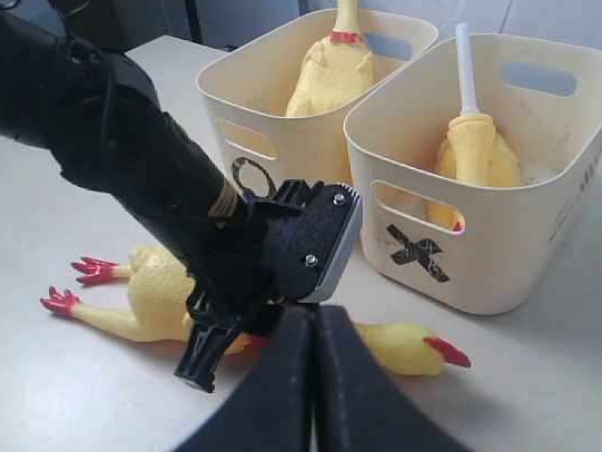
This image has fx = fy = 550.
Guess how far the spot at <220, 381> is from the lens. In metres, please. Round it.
Looks like 0.44 metres.

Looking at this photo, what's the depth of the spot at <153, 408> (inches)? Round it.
The spot at <153, 408> sits about 17 inches away.

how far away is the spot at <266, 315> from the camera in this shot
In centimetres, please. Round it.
About 34 centimetres.

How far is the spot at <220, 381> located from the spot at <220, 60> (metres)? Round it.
About 0.32 metres, straight-line.

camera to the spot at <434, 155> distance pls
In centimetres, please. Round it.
I'd say 58 centimetres.

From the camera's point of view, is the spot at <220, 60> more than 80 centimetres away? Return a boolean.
false

